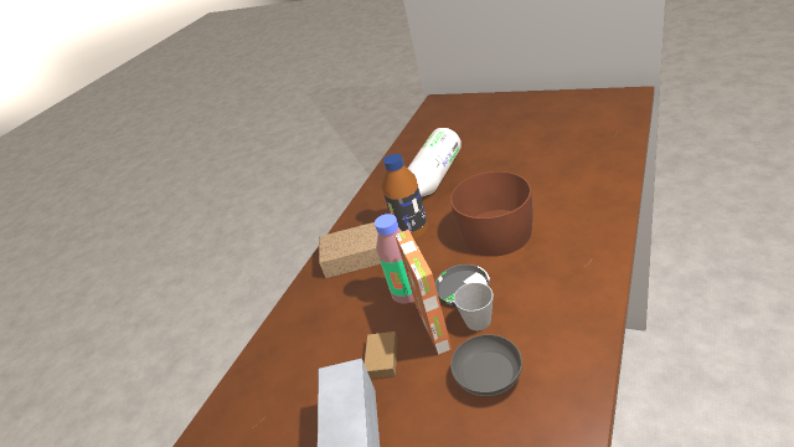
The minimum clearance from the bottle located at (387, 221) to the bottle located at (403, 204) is 98 millimeters.
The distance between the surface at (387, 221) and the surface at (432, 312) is 141 millimeters.
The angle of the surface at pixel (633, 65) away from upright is 0°.
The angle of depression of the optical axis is 36°.
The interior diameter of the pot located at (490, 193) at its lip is 117 millimeters.
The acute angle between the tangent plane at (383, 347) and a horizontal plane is 0°.
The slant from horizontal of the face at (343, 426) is 0°.
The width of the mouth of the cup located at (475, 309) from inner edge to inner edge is 48 millimeters.
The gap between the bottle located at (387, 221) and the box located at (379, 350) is 66 millimeters.
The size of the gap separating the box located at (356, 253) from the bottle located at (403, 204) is 7 millimeters.
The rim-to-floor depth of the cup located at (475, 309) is 42 millimeters.
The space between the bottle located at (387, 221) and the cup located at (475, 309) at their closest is 76 millimeters.
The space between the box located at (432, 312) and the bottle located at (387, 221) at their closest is 15 millimeters.
